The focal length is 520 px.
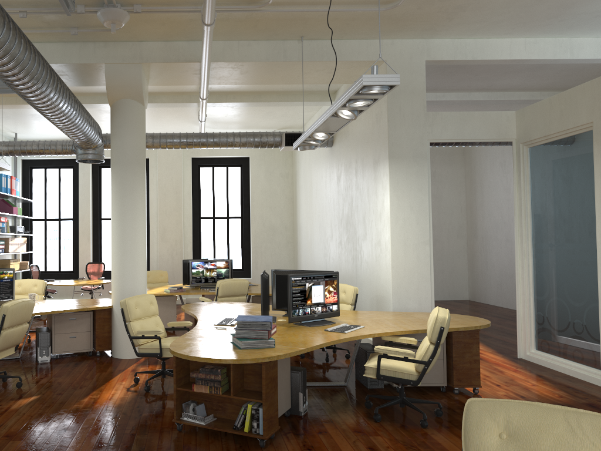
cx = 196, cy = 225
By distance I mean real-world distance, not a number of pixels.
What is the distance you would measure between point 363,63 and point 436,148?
26.3 feet

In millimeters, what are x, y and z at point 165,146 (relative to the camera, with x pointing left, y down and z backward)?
(605, -1526, -10062)

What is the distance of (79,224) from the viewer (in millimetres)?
14071

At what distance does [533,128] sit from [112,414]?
6.36m

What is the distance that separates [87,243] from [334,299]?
30.7ft

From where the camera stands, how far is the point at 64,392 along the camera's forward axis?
18.8 feet

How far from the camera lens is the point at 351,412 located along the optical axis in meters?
4.98

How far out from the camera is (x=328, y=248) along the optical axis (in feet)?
34.4

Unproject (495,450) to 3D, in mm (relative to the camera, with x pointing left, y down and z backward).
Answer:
(-1143, 860, -1988)

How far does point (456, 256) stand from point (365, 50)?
8908 millimetres

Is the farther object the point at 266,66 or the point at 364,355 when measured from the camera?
the point at 266,66

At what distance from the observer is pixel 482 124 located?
722 centimetres

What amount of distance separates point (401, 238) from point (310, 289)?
89.8 inches

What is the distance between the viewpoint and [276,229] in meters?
14.1

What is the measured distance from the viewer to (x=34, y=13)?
6212mm

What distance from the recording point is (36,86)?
575 cm

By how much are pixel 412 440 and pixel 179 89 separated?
23.2 feet

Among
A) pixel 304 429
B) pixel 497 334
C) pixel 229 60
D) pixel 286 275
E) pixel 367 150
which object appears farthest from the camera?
pixel 497 334

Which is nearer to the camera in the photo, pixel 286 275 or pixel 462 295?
pixel 286 275

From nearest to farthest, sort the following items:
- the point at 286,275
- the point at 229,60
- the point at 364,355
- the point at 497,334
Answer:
1. the point at 364,355
2. the point at 286,275
3. the point at 229,60
4. the point at 497,334

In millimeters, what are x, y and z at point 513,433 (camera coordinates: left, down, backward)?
(-1202, 787, -1976)

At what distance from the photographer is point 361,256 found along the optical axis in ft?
27.6
